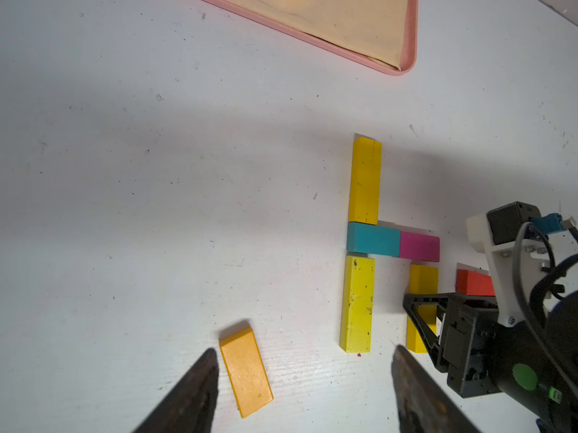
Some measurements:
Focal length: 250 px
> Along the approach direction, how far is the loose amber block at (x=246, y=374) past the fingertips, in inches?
2.7 inches
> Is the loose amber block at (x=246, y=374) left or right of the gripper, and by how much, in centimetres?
4.7 centimetres left
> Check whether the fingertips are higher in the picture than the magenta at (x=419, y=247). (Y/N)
N
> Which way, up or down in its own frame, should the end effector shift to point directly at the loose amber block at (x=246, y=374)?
down
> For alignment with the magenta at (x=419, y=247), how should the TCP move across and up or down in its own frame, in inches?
5.3 inches right, then 2.8 inches down
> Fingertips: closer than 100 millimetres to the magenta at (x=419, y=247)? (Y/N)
N
